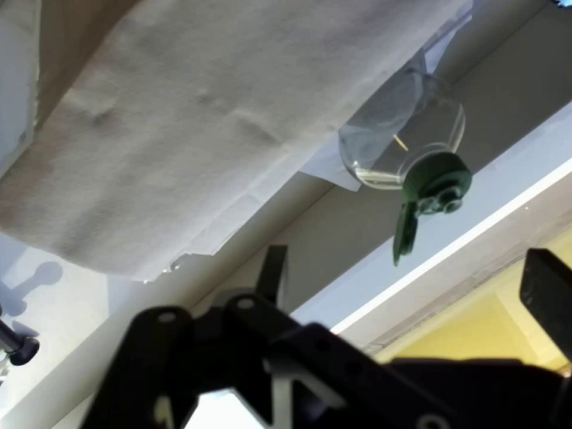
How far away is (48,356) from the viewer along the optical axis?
59.8 cm

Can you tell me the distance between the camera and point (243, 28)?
148 millimetres

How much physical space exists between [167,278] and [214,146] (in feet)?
1.318

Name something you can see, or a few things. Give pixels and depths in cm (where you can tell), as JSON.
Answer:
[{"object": "clear bottle", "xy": [397, 140]}, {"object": "green cap", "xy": [438, 175], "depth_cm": 18.6}]

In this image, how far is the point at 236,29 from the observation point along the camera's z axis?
148 millimetres

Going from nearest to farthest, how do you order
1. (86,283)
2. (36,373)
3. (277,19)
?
(277,19)
(86,283)
(36,373)

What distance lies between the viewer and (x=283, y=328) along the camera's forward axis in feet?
0.334

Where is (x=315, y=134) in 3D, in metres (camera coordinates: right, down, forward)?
(0.013, -0.035, 0.188)

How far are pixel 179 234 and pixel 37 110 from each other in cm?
7.5

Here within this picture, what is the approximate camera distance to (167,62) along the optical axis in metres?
0.153

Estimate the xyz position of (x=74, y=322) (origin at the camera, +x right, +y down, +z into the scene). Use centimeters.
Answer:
(-25.7, 13.2, 55.8)

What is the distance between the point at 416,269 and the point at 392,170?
1.134 ft

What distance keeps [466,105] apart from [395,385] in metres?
0.411

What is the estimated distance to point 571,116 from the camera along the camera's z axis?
378 millimetres

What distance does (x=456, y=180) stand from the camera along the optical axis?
18.8 cm

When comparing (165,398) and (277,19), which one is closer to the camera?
(165,398)

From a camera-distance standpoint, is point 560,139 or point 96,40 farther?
point 560,139

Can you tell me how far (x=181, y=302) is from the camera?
0.598 meters
